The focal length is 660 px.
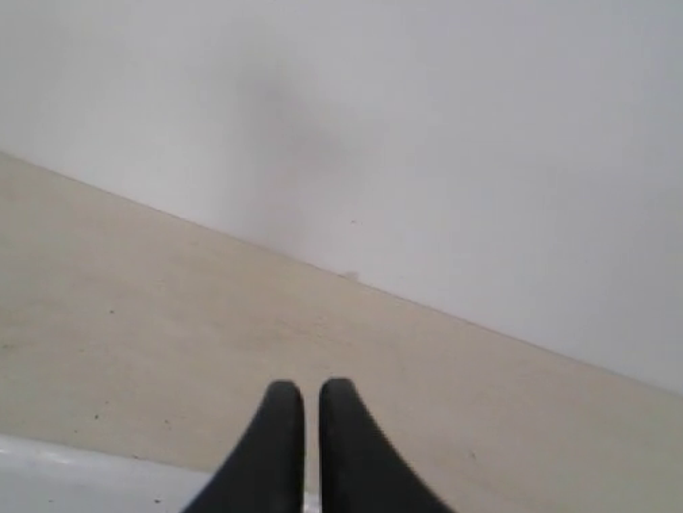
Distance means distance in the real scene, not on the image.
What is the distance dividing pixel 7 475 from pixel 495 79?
0.51 meters

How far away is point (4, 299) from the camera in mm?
552

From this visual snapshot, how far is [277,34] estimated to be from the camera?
2.253 ft

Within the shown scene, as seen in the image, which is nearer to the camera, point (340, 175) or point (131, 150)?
point (340, 175)

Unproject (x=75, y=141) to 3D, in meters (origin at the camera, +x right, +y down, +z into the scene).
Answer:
(-0.335, -0.145, 0.829)

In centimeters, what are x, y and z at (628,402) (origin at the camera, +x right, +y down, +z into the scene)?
(26.3, 13.4, 63.1)

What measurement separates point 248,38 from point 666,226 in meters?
0.45

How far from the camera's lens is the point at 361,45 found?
0.66m

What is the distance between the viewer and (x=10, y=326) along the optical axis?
0.52 metres

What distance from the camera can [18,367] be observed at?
47.3 centimetres

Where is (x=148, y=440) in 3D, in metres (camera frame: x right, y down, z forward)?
(-0.126, 0.120, 0.434)

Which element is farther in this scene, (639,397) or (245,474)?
(639,397)

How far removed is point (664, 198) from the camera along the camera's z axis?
1.996 feet

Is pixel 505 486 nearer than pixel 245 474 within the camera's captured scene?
No

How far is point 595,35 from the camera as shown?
1.918ft

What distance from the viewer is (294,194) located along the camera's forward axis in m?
0.74

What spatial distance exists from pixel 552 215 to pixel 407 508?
23.94 inches

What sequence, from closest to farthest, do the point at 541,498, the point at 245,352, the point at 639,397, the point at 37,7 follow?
the point at 541,498 < the point at 245,352 < the point at 639,397 < the point at 37,7

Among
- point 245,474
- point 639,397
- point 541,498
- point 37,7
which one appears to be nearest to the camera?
point 245,474

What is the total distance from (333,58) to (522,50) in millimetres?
184

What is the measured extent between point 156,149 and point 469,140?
372 mm

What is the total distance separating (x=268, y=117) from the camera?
722mm

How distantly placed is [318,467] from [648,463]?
53.1 centimetres
